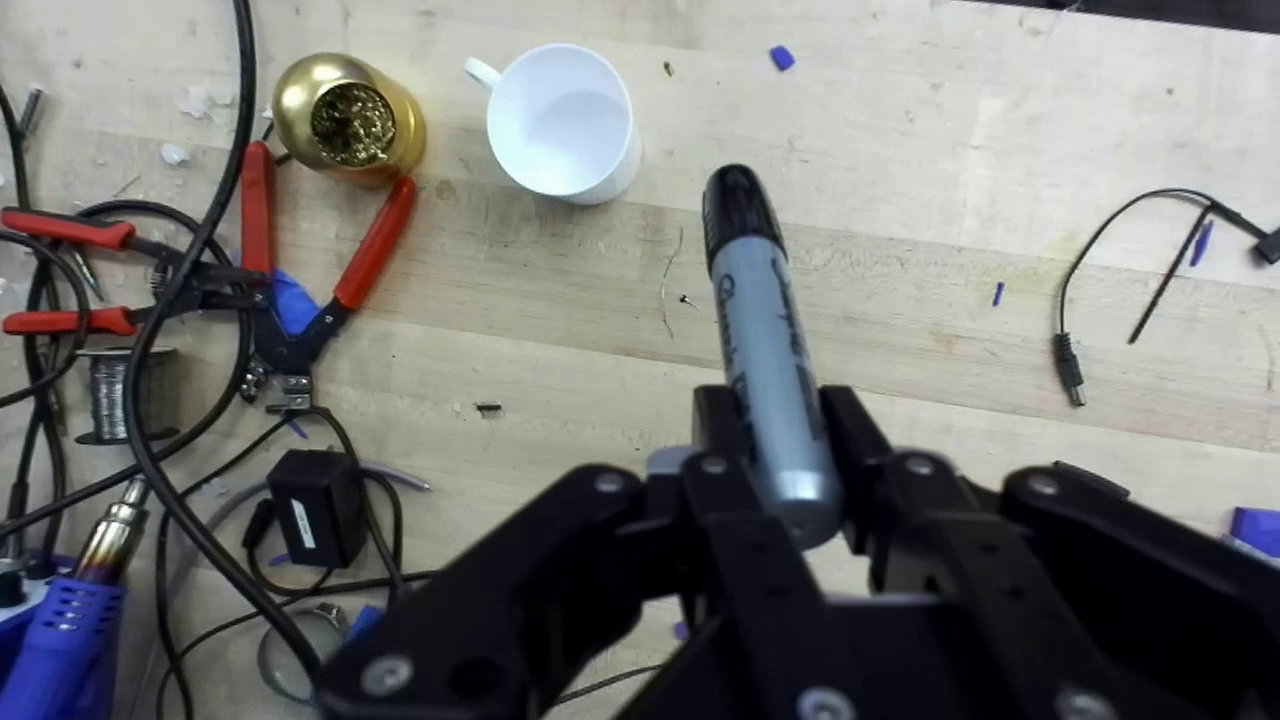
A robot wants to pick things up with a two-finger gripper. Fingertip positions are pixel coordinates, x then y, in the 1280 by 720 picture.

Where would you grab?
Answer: [[520, 198], [637, 83]]

